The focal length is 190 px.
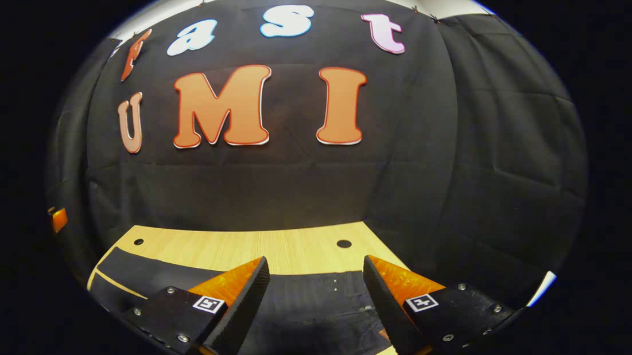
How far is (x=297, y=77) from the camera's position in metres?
0.53

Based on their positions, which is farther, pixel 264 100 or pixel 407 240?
pixel 407 240

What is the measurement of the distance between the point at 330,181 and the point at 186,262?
0.62m

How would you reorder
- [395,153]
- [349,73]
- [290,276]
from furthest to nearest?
1. [395,153]
2. [349,73]
3. [290,276]

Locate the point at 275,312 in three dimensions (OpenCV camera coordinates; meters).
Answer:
(-0.088, 0.341, 0.298)

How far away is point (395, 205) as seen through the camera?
809mm

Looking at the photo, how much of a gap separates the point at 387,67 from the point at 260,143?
609 mm

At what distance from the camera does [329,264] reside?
506mm

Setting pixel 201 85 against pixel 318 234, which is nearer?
pixel 201 85

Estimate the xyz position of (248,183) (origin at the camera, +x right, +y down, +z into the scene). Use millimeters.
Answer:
(-234, 23, 614)

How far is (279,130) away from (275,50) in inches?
13.25

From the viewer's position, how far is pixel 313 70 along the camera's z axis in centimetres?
53.6

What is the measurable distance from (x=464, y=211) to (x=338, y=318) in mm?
729

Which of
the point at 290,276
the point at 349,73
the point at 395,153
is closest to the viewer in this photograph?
the point at 290,276

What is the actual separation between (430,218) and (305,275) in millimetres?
655

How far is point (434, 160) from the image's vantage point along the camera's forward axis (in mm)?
707

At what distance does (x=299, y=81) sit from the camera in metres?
0.54

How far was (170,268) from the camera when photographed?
366mm

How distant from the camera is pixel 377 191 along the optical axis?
76.4cm

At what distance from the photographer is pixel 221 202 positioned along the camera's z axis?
616mm

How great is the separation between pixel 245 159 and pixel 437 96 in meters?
0.88

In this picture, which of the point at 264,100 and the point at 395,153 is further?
the point at 395,153

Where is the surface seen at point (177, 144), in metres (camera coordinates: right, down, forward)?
(-0.484, -0.134, 0.499)
